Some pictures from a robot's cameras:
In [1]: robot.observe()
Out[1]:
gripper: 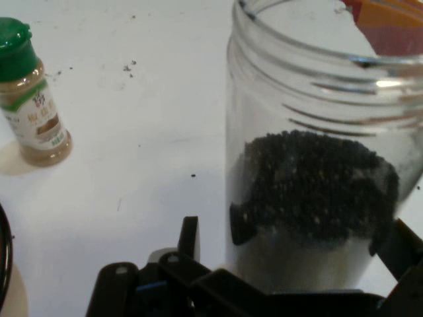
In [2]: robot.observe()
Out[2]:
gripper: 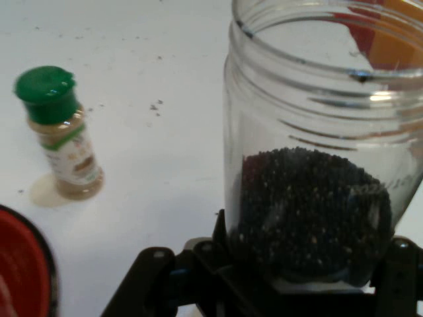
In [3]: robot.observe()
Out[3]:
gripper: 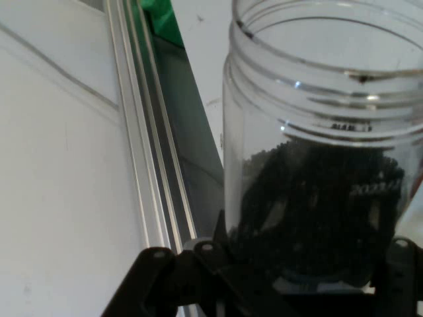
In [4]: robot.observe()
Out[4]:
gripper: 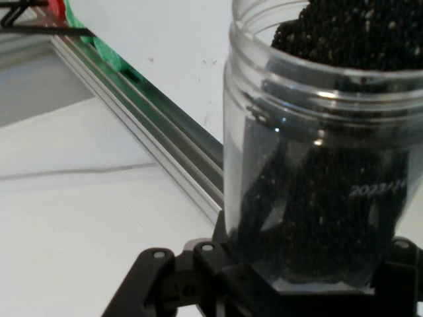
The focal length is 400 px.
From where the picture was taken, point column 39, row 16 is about 40 inches away.
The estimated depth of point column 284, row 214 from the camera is 5 inches.
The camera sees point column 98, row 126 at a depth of 32 inches.
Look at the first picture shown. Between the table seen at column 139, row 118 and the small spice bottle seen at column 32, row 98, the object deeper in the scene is the table.
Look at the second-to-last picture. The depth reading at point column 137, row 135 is 24 inches.
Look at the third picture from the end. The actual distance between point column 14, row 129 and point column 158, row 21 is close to 10 inches.
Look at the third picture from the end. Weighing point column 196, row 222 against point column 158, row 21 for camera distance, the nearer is point column 196, row 222.
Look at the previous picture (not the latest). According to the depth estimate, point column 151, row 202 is 21 inches from the camera.
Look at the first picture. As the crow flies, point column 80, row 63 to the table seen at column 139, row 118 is 4 inches.
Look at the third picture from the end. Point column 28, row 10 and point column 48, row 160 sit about 14 inches from each other.
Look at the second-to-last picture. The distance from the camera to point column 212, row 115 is 19 inches.
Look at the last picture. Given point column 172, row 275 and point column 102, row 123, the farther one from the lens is point column 102, row 123.
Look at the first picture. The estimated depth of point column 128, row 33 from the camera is 17 inches.
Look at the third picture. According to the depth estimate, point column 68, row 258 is 19 inches from the camera.
